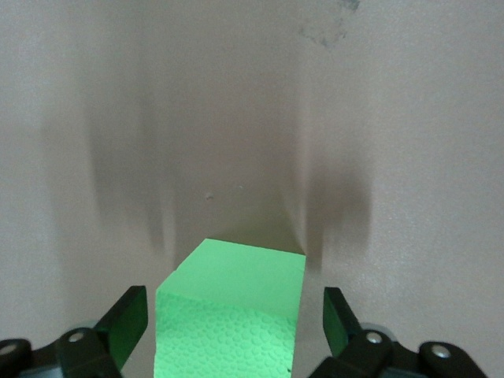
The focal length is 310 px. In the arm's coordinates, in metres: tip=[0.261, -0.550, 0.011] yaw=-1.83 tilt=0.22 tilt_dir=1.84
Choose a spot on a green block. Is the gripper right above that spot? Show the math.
Green block: at (228, 305)
Where the gripper would land: (235, 307)
Error right in the image ≈ 0.008 m (measured in the arm's xy plane; from this camera angle, the point appears left of the landing spot)
Error up in the image ≈ 0.027 m
Image right, in the arm's axes = (cos(yaw), sin(yaw)) = (cos(-1.83), sin(-1.83)) = (-0.256, -0.967)
Image up, in the arm's axes = (-sin(yaw), cos(yaw)) = (0.967, -0.256)
Move = error right × image right + error up × image up = 0.008 × (-0.256, -0.967) + 0.027 × (0.967, -0.256) = (0.024, -0.015) m
New position = tip + move = (0.261, -0.550) + (0.024, -0.015) = (0.285, -0.565) m
Distance to move = √(0.024² + (-0.015)²) = 0.028 m
Lined up (within 0.02 m)? 0.028 ≥ 0.02, so no
